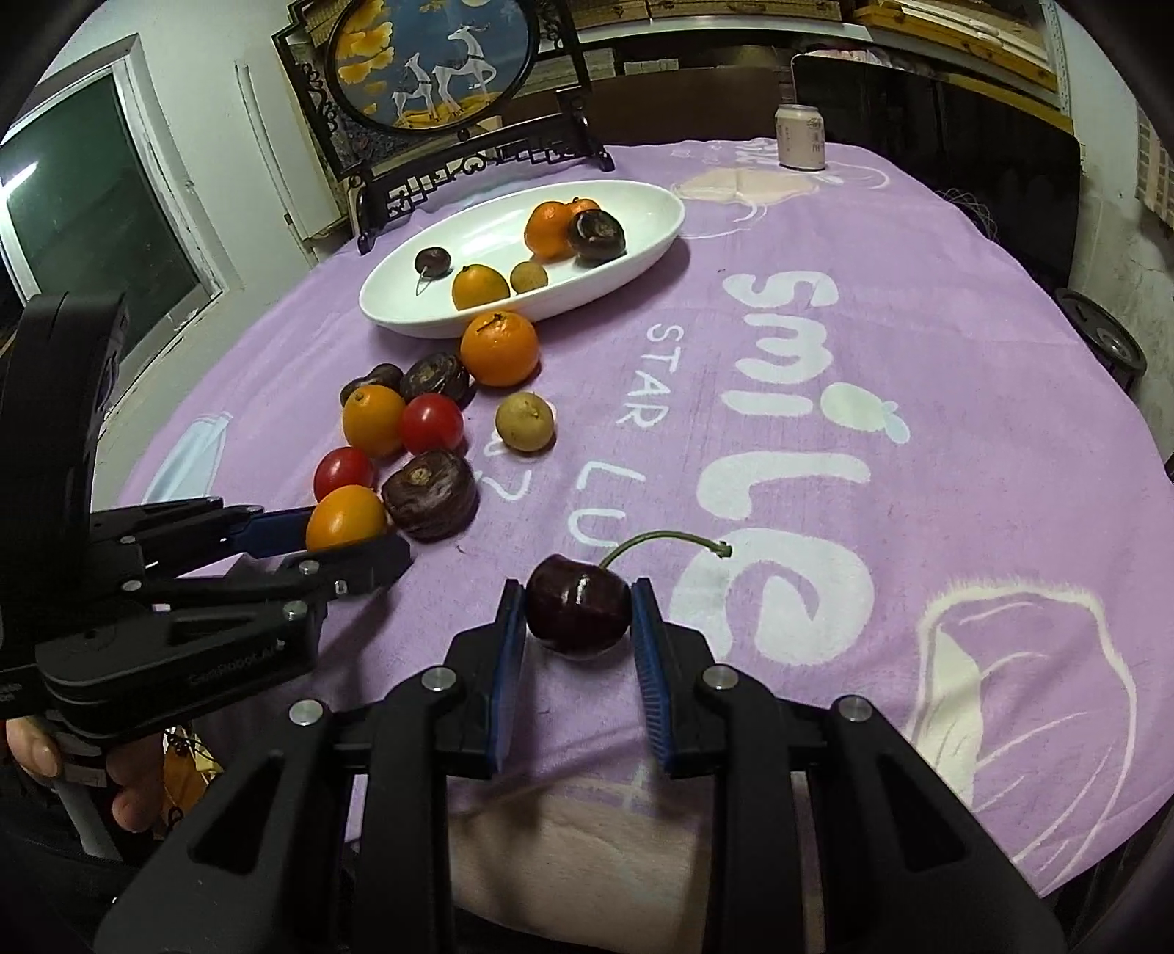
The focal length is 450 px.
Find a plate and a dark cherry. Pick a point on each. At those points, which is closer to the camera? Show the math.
Plate: pixel (483, 233), depth ≈ 38.0 cm
Dark cherry: pixel (577, 604), depth ≈ 11.1 cm
Comparison: 11.1 < 38.0
Closer: dark cherry
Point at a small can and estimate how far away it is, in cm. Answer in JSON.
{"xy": [797, 124], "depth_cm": 37.4}
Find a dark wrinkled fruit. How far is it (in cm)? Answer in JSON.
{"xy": [430, 498], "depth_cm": 16.7}
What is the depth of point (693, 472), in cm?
16.9
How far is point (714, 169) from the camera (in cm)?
44.6
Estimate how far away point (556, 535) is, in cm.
16.5
